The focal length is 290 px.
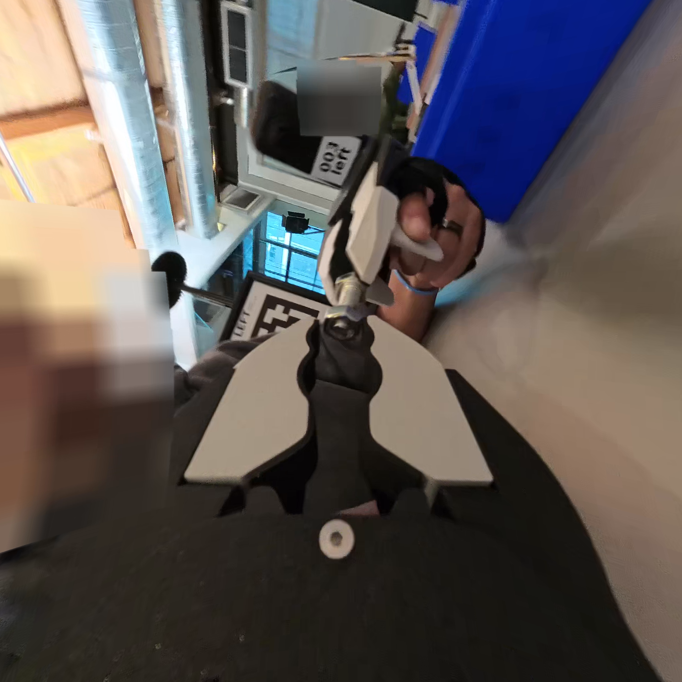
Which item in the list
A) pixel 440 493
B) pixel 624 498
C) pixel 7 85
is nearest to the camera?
pixel 440 493

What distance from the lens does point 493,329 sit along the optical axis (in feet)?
0.888

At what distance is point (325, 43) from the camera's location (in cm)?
348.6

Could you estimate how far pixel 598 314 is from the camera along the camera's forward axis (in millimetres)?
169

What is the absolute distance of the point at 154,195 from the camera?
2771 millimetres

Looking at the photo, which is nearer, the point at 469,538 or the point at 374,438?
the point at 469,538

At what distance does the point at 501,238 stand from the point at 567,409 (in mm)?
207

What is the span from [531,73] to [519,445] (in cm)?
29.7

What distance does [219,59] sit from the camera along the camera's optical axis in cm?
355.1

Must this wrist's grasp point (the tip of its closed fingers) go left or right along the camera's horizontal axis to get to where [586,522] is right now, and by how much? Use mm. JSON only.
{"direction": "right", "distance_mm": 123}

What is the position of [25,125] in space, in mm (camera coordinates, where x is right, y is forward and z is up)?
(-2334, 2116, 1596)

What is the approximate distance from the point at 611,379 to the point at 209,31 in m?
5.089

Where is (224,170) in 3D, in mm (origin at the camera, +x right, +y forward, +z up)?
(-1816, 4468, 2665)

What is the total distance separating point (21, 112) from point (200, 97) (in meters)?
1.428

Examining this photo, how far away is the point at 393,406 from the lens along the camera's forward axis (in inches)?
3.17

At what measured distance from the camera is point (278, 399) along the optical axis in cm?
8.2

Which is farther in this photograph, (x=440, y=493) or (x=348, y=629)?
(x=440, y=493)

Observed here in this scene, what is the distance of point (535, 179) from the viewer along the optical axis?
27.5 cm

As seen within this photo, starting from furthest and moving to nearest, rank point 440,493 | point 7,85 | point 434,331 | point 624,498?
point 7,85 → point 434,331 → point 624,498 → point 440,493

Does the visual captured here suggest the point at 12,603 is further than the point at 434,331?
No

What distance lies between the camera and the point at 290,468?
6.9 cm

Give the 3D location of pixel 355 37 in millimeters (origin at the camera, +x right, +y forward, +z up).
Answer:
(170, 3376, 3578)

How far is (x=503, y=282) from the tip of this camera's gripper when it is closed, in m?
0.212

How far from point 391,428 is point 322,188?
524.7 cm

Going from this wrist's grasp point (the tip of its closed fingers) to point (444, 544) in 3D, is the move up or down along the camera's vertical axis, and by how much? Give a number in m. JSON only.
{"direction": "down", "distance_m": 0.044}

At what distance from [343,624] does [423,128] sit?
20.79 inches

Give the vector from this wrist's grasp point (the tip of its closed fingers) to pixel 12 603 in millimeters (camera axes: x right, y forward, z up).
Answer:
(-278, 99, -232)
